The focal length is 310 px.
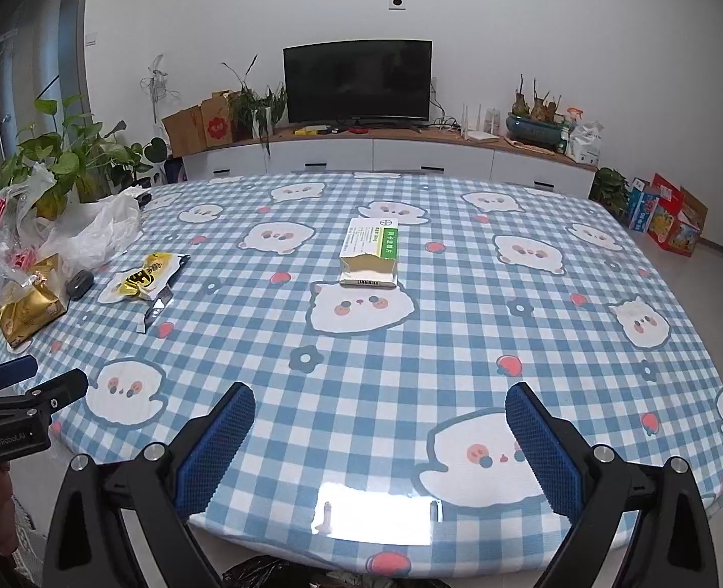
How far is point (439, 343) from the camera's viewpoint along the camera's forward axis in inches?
10.44

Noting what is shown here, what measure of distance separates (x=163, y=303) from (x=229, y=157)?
1470mm

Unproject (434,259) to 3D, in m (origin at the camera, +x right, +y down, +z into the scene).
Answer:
(0.084, -0.040, 0.358)

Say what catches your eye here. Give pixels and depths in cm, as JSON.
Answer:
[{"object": "small silver sachet", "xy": [153, 315], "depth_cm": 30.4}]

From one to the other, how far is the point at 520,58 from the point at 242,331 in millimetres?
1685

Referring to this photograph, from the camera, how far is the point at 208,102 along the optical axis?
1.264m

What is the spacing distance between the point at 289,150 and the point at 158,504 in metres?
1.603

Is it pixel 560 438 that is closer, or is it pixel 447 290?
pixel 560 438

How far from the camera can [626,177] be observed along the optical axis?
1.309 meters

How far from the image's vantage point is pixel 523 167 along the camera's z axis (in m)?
1.266

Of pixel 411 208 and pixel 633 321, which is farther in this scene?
pixel 411 208

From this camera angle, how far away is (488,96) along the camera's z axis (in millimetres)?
1253

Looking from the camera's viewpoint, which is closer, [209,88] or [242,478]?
[242,478]

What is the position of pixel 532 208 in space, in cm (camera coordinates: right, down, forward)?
(29.3, -14.9, 46.9)

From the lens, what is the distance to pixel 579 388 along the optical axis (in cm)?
21.4

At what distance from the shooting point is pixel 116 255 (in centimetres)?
41.4

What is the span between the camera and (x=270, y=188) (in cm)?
55.6

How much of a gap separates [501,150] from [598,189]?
2.158ft
